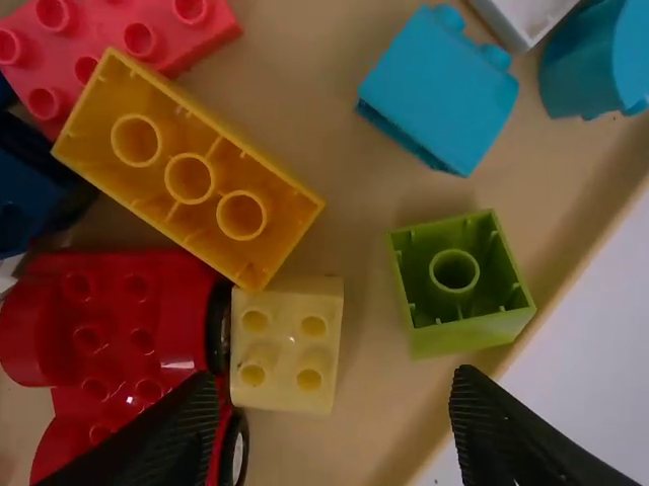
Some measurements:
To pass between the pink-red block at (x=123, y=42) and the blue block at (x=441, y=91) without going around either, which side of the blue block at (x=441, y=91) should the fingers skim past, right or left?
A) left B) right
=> A)
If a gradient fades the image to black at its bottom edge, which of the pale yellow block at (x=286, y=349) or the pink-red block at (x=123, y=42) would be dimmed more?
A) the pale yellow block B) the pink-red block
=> A)
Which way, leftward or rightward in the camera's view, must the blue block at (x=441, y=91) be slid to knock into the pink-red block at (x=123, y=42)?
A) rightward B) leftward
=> B)
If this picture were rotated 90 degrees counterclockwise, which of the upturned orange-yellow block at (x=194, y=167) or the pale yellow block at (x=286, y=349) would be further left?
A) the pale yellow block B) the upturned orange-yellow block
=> B)
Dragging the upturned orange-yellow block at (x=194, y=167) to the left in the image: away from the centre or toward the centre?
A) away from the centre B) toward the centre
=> A)
